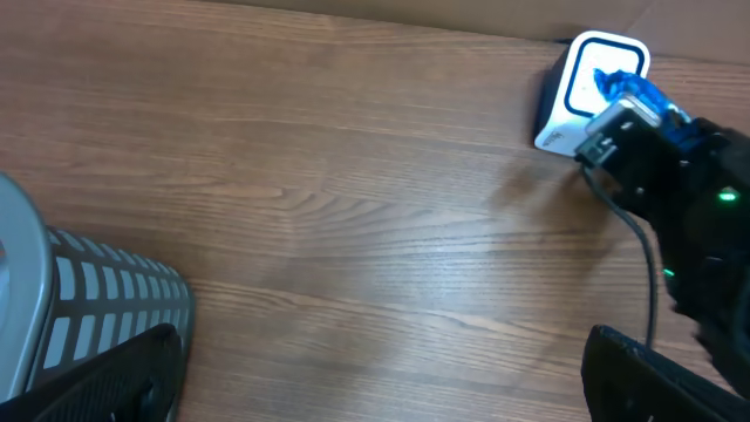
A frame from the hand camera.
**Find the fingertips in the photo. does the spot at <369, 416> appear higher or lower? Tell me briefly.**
The spot at <369, 416> is lower in the photo.

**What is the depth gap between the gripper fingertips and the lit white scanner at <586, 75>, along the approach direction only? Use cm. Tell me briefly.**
Roughly 37.6 cm ahead of the tips.

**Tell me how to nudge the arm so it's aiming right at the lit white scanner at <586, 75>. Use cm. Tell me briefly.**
23.3 cm to the right and 2.4 cm up, then it's aligned.

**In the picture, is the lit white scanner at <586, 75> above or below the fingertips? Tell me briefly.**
The lit white scanner at <586, 75> appears above the fingertips in the picture.

